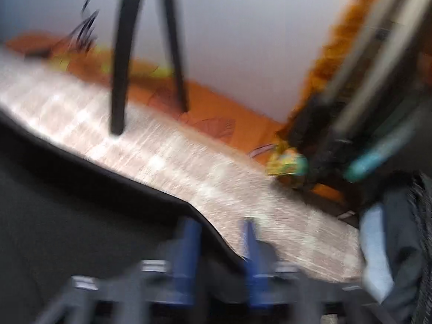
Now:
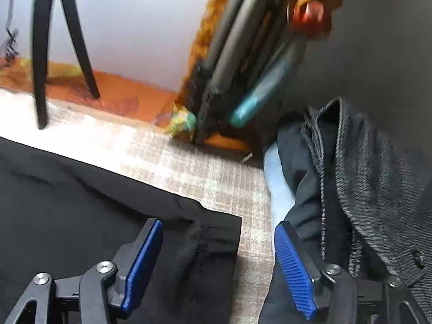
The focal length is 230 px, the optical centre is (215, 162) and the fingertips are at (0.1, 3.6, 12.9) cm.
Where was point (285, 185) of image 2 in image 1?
[383, 255]
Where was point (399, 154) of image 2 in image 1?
out of view
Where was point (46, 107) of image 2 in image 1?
[125, 110]
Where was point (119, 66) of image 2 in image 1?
[213, 76]
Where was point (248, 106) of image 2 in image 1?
[369, 162]
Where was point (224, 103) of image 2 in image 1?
[344, 153]
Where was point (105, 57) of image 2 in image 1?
[198, 62]
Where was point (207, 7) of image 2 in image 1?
[329, 33]
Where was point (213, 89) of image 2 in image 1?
[340, 138]
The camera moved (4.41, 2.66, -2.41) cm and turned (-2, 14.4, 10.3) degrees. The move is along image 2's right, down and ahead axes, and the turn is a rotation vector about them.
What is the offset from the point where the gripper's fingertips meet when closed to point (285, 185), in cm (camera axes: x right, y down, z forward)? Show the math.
In image 1: (383, 255)
Lens distortion: too large to triangulate
Depth by eye ≈ 18.5 cm
Right of the camera ≈ 5.8 cm
Down from the camera ≈ 1.9 cm
From the fingertips = (right, down, depth) - fingertips = (5.8, 1.9, 18.5) - (0.1, 3.6, 12.9) = (5.7, -1.7, 5.6) cm
Is that point where the fingertips would close? no
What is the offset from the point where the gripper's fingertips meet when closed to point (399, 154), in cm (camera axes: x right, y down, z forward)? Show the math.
In image 1: out of view, so can't triangulate
Depth by eye ≈ 14.7 cm
Right of the camera ≈ 15.4 cm
Down from the camera ≈ -0.7 cm
From the fingertips = (right, down, depth) - fingertips = (15.4, -0.7, 14.7) - (0.1, 3.6, 12.9) = (15.3, -4.3, 1.8) cm
Is that point where the fingertips would close? no
